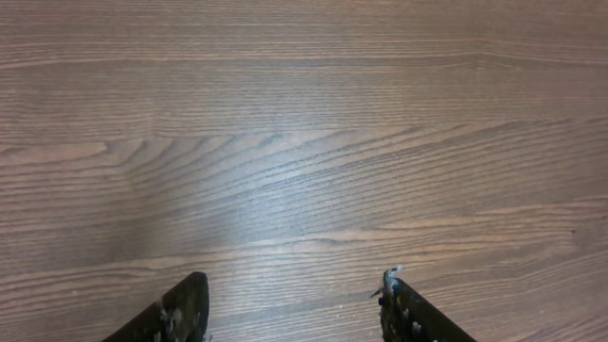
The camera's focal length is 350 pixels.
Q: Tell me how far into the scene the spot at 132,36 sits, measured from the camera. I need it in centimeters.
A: 37.7 centimeters
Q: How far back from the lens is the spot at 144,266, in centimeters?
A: 34.7 centimeters
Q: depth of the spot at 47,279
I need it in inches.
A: 12.8 inches
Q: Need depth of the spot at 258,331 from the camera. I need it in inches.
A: 14.5 inches
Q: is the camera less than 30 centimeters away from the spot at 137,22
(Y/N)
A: N
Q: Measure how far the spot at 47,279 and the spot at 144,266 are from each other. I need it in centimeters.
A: 8.6 centimeters
